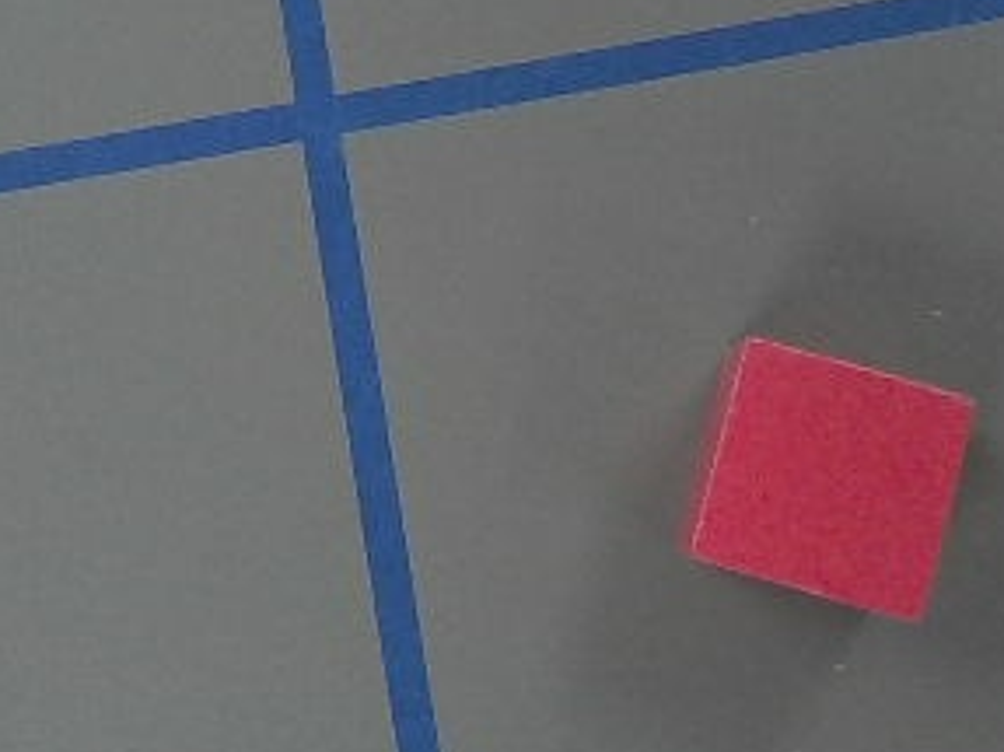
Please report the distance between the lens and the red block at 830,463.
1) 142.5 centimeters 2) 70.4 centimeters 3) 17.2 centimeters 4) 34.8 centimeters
4) 34.8 centimeters
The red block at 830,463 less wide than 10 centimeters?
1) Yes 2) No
1) Yes
